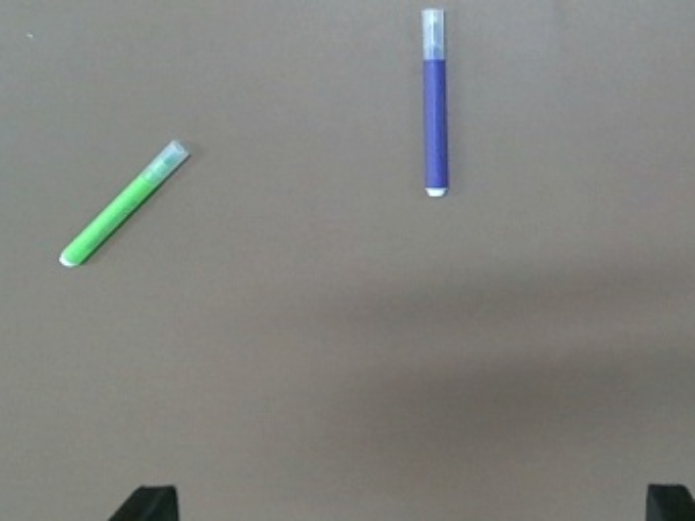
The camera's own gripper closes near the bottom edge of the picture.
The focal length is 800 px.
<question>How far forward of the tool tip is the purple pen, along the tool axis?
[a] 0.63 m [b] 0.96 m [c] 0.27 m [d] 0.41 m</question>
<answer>d</answer>
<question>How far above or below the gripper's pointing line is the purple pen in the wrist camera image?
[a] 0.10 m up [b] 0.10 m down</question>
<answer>a</answer>
